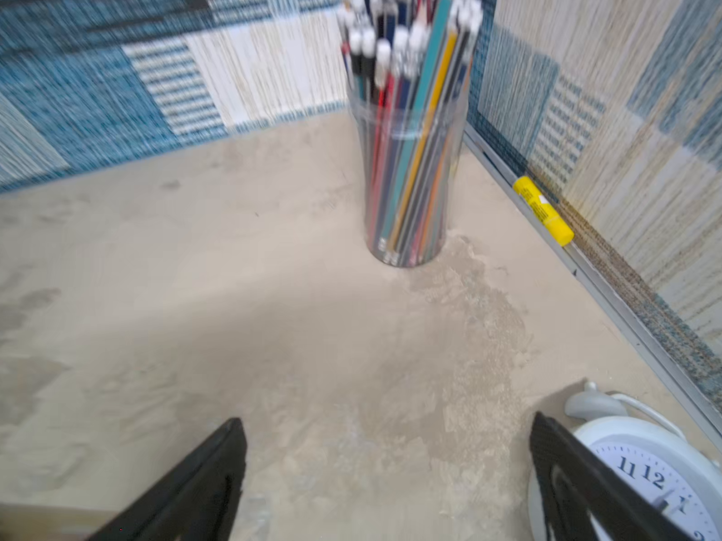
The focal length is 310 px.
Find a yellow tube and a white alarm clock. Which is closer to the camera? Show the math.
Yellow tube: pixel (542, 211), depth ≈ 36.7 cm
White alarm clock: pixel (644, 477), depth ≈ 18.2 cm
Depths: 18.2 < 36.7
Answer: white alarm clock
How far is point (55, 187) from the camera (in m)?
0.390
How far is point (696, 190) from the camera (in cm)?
23.0
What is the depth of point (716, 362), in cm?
25.2
